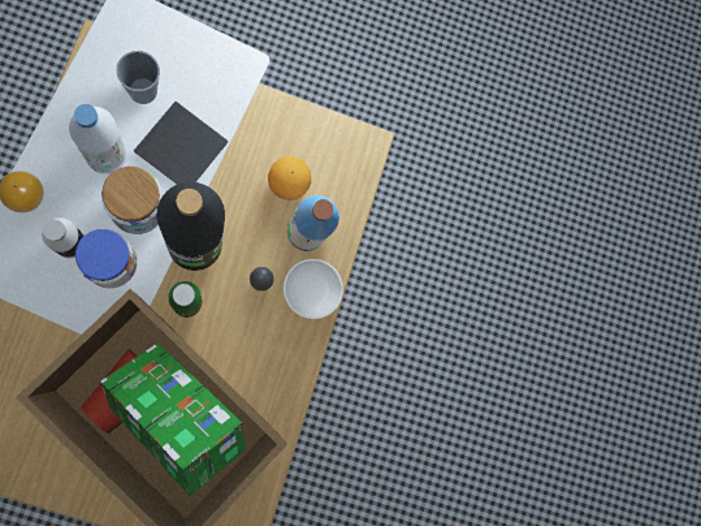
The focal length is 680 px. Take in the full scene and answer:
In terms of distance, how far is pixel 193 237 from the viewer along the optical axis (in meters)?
0.847

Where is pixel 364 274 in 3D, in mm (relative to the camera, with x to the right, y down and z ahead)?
(38, 31, 1889)

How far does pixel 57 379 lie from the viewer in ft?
3.101

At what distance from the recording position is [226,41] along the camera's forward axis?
115.3 cm

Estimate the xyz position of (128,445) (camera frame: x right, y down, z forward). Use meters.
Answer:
(-0.344, 0.282, 1.029)

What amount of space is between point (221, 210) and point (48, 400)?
0.374 meters

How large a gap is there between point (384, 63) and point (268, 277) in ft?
3.669

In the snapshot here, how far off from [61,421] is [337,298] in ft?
1.491

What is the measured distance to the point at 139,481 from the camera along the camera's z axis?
987 millimetres

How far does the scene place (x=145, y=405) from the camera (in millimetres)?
868

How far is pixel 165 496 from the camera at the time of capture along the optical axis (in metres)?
1.031

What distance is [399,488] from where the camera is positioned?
182.8 centimetres

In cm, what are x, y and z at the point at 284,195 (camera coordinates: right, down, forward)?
(-10.8, -10.8, 109.2)

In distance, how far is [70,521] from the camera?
1649mm

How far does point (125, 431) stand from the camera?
1.031 m
